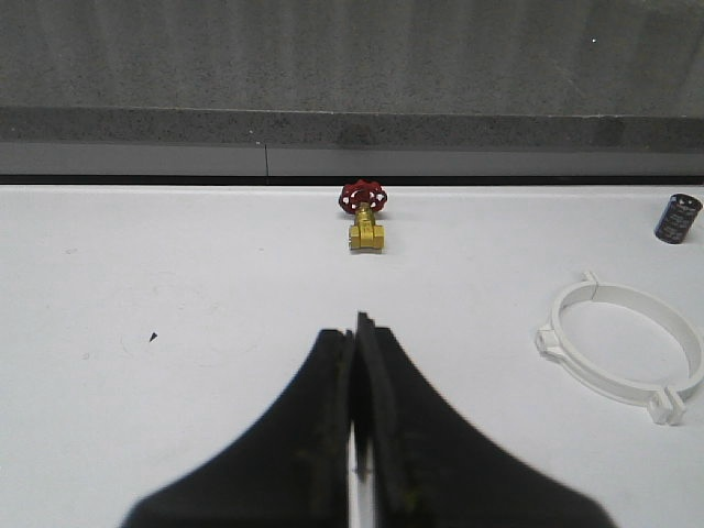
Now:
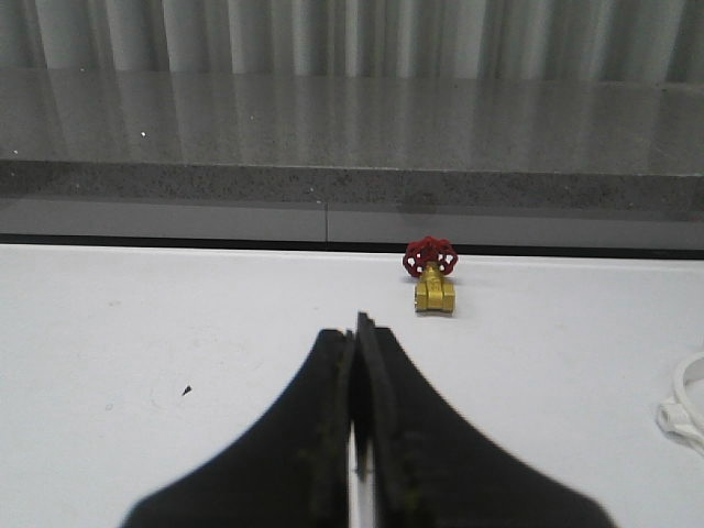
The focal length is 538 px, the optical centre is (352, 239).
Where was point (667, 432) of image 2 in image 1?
[541, 352]
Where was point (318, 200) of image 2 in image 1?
[257, 141]
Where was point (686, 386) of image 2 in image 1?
[562, 312]
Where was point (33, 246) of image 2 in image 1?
out of view
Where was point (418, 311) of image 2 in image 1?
[352, 249]
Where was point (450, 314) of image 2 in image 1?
[380, 250]
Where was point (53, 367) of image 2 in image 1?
[26, 321]
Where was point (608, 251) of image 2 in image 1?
[520, 179]
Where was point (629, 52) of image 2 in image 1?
out of view
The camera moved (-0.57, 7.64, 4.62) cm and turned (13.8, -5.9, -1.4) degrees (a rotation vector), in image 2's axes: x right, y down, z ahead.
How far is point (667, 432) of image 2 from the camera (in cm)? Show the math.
Match in image 1: (541, 352)
Lens distortion: small
Corrected for the turn = (541, 352) rotated by (-13.8, 5.9, 1.4) degrees = (622, 513)
Shift in y = 513 − 432 = 81 px
Pixels from centre = 513 − 239 = 274 px
Depth = (focal length × move down − pixels from centre × move ahead) / shift = (538 × 7.64 − 274 × 4.62) / 81 = (4110.32 − 1265.88) / 81 = 2844.44 / 81 = 35.1 cm
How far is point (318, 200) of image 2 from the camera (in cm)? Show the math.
Match in image 1: (257, 141)
Lens distortion: small
Corrected for the turn = (257, 141) rotated by (-13.8, 5.9, 1.4) degrees = (315, 271)
Shift in y = 271 − 200 = 71 px
Pixels from centre = 271 − 239 = 32 px
Depth = (focal length × move down − pixels from centre × move ahead) / shift = (538 × 7.64 − 32 × 4.62) / 71 = (4110.32 − 147.84) / 71 = 3962.48 / 71 = 55.8 cm
